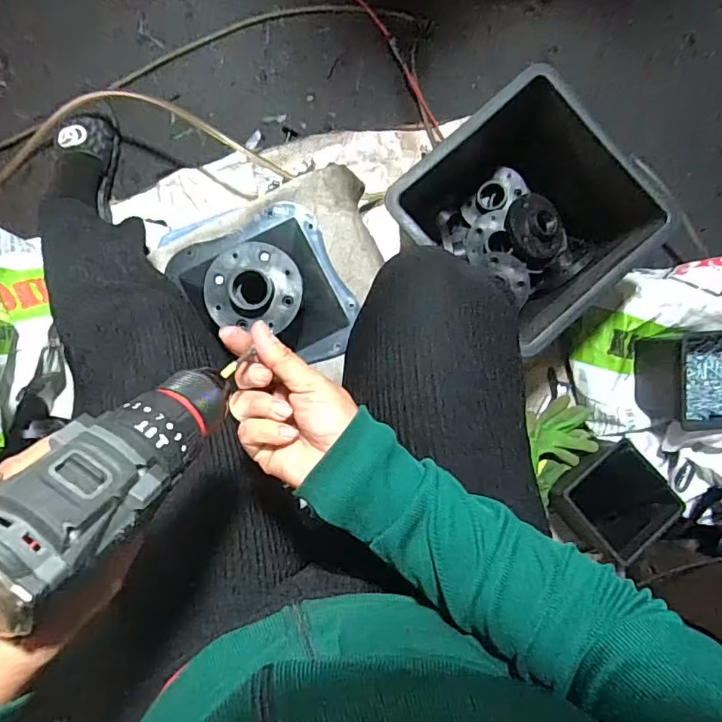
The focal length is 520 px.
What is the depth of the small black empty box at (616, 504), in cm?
77.5
